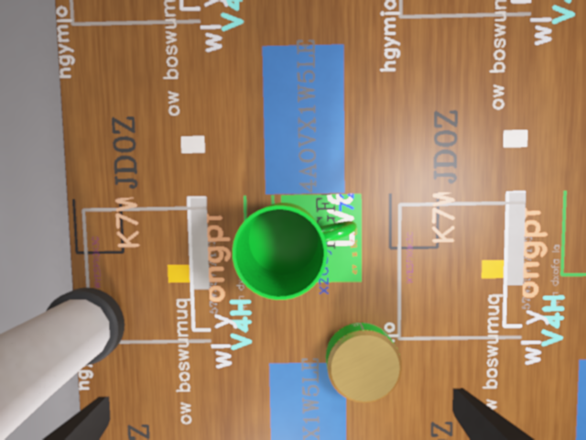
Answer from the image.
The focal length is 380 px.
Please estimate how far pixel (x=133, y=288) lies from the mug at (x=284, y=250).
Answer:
189 mm.
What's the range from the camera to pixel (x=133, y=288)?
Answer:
460 mm.
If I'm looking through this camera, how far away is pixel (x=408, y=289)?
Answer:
456 mm.
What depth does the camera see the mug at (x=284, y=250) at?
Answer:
450 mm.
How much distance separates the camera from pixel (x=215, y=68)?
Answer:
439 mm.
